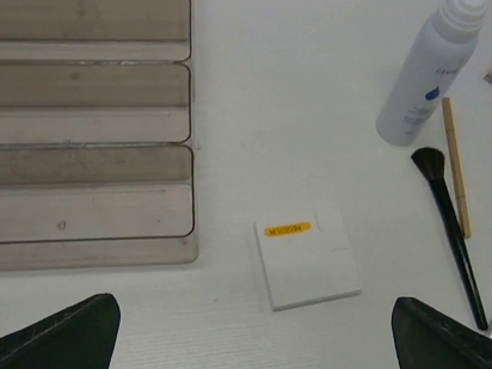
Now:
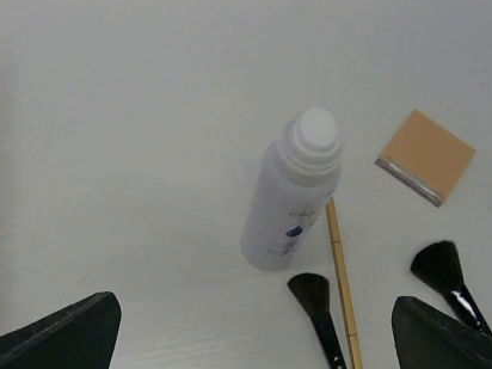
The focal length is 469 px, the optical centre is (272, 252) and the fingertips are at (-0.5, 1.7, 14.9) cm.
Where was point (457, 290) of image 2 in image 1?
out of view
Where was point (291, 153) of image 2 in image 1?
[449, 12]
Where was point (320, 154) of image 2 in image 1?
[473, 13]
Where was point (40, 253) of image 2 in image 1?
[227, 115]
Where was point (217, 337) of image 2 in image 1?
[356, 188]
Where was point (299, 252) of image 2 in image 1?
[421, 133]
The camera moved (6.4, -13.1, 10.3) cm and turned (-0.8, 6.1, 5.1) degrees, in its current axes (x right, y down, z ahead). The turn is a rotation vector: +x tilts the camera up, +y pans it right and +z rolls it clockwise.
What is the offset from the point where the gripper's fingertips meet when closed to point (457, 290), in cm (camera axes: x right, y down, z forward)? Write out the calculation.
Same point in image 1: out of view, so can't triangulate
Estimated depth: about 36.1 cm
Right of the camera: about 14.4 cm
Down from the camera: about 3.0 cm
From the fingertips = (right, down, depth) - fingertips = (14.4, 3.0, 36.1) - (-0.5, 1.7, 14.9) = (14.9, 1.3, 21.2) cm
Would closing now pinch that exact spot? no
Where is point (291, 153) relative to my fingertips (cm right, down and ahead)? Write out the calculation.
Same point in image 1: (449, 12)
Lens distortion: small
Without the rotation = (449, 12) rotated by (0.8, -6.1, -5.1) degrees = (374, -1)
Disparity in y = -1 - 153 = -154 px
Pixels from centre = -1 - 252 = -253 px
Depth = (focal length * move down - pixels from centre * move ahead) / disparity = (469 * (-13.1) - (-253) * 10.3) / (-154) = (-6143.9 - (-2605.9)) / (-154) = -3538 / (-154) = 23.0 cm
Right of the camera = (x - centre x) * depth / focal length = (291 - 272) * 23.0 / 469 = 0.9 cm
Down from the camera = (y - centre y) * depth / focal length = (153 - 252) * 23.0 / 469 = -4.9 cm
From the fingertips = (right, down, depth) - fingertips = (0.9, -4.9, 23.0) - (-0.5, 1.7, 14.9) = (1.4, -6.6, 8.1) cm
Would closing now pinch that exact spot? no
